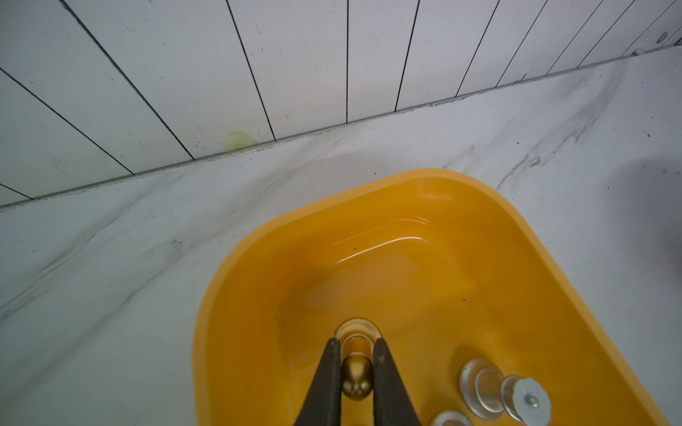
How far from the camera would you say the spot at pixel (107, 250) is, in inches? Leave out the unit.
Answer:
6.6
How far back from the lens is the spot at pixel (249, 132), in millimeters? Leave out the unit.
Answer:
220
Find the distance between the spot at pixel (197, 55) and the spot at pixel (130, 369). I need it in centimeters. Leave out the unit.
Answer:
18.8
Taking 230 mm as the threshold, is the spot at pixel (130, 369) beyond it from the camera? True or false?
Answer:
False
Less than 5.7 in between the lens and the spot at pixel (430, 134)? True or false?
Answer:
False
